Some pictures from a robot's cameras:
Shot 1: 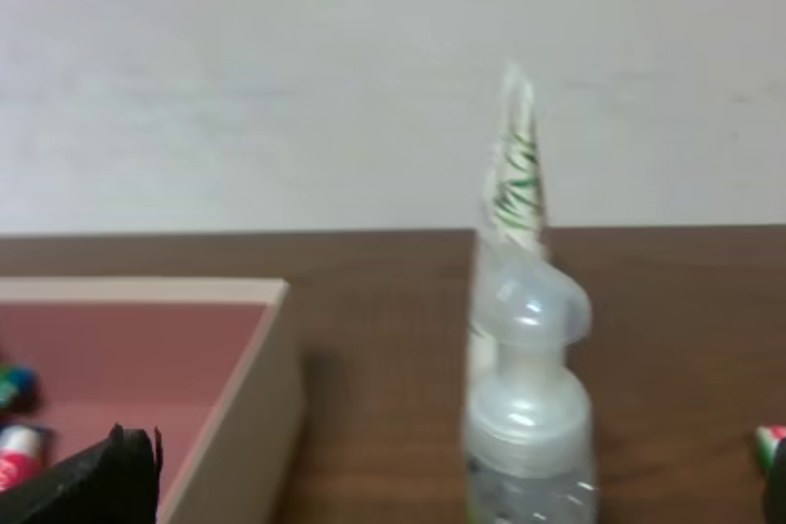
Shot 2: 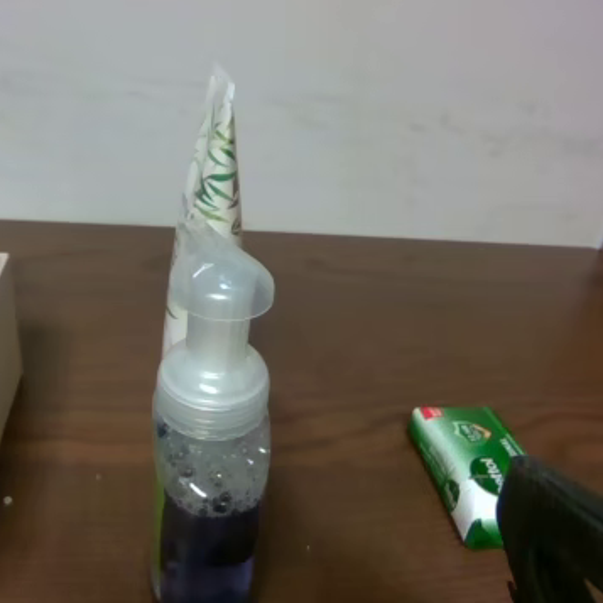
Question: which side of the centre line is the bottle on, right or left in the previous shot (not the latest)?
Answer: right

